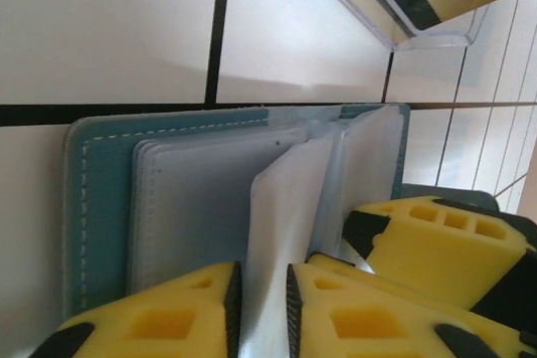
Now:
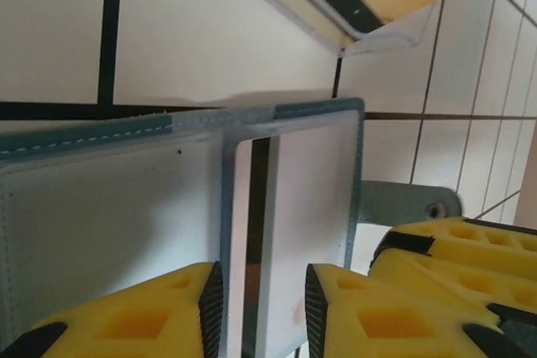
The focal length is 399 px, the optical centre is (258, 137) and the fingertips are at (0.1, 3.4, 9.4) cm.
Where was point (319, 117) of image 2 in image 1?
[374, 117]
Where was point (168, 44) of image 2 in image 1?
[260, 46]
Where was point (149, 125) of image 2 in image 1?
[251, 117]
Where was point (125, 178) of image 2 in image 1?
[237, 167]
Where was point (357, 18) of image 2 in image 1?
[417, 15]
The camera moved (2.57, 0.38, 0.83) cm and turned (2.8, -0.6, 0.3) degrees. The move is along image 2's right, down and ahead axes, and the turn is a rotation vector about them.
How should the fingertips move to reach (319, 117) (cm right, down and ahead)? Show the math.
Match in image 1: (374, 117)
Lens distortion: small
Without the rotation = (374, 117) rotated by (-2.8, 0.6, -0.3) degrees = (378, 136)
Disparity in x = 378 - 319 = 59 px
Pixels from centre = 378 - 258 = 120 px
Depth = (focal length * move right - pixels from centre * move ahead) / disparity = (399 * 2.57 - 120 * 0.83) / 59 = (1025.43 - 99.6) / 59 = 925.83 / 59 = 15.7 cm
Right of the camera = (x - centre x) * depth / focal length = (319 - 258) * 15.7 / 399 = 2.4 cm
Down from the camera = (y - centre y) * depth / focal length = (117 - 137) * 15.7 / 399 = -0.8 cm
Offset = (right, down, depth) - fingertips = (2.4, -0.8, 15.7) - (0.1, 3.4, 9.4) = (2.3, -4.2, 6.3) cm
Would closing now pinch that exact spot? no
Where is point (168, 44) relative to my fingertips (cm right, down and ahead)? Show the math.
Match in image 1: (260, 46)
Lens distortion: small
Without the rotation = (260, 46) rotated by (-2.8, 0.6, -0.3) degrees = (264, 66)
Disparity in x = 264 - 168 = 96 px
Pixels from centre = 264 - 258 = 6 px
Depth = (focal length * move right - pixels from centre * move ahead) / disparity = (399 * 2.57 - 6 * 0.83) / 96 = (1025.43 - 4.98) / 96 = 1020.45 / 96 = 10.6 cm
Right of the camera = (x - centre x) * depth / focal length = (168 - 258) * 10.6 / 399 = -2.4 cm
Down from the camera = (y - centre y) * depth / focal length = (44 - 137) * 10.6 / 399 = -2.5 cm
Offset = (right, down, depth) - fingertips = (-2.4, -2.5, 10.6) - (0.1, 3.4, 9.4) = (-2.5, -5.9, 1.2) cm
Would closing now pinch that exact spot? no
